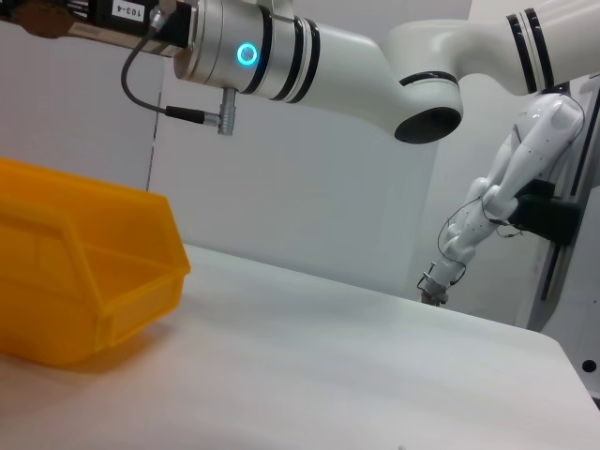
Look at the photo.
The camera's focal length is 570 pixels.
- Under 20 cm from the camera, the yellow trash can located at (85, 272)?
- no
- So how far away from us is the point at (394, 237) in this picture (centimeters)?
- 80.3 cm
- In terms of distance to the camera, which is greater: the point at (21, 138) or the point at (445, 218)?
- the point at (445, 218)
